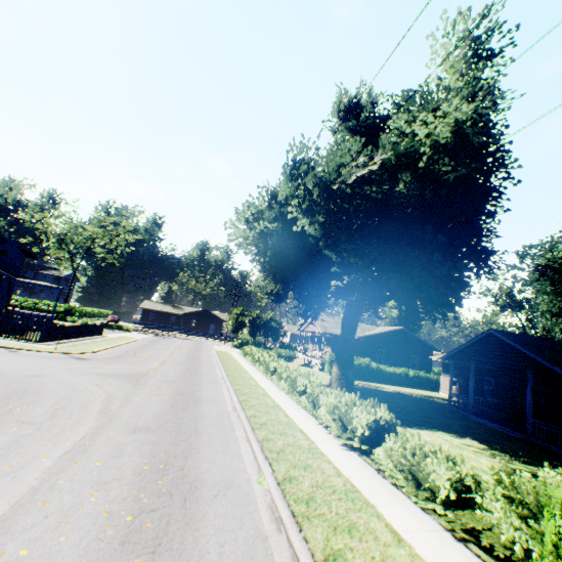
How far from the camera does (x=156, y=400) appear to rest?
13.3m

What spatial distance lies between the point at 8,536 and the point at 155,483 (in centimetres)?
242

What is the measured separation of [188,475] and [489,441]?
48.3 feet

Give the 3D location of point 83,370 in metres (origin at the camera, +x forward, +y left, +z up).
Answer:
(17.04, 9.74, -4.38)

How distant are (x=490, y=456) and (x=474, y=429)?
5.62 meters

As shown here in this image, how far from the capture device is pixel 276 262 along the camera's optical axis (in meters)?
22.0

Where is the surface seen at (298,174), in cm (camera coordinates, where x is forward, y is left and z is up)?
(1741, -99, 576)

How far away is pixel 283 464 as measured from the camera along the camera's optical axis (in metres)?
8.54

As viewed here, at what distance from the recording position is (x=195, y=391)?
16.2 m

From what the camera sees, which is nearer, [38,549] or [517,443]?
[38,549]

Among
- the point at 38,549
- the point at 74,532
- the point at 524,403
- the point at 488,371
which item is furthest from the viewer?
the point at 488,371

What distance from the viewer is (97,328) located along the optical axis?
3557 cm

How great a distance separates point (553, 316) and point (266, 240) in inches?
1365

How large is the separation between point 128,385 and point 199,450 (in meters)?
7.82

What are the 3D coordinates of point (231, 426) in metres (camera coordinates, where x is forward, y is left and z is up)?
(11.52, 1.63, -4.96)

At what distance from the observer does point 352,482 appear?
26.4 feet

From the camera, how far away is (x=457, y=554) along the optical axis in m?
5.68

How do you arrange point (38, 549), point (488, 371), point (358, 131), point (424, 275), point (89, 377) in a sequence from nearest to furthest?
1. point (38, 549)
2. point (89, 377)
3. point (424, 275)
4. point (358, 131)
5. point (488, 371)

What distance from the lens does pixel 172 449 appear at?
8.70 metres

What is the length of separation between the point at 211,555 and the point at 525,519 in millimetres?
5540

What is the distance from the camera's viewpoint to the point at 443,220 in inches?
741

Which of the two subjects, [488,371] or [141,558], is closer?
[141,558]
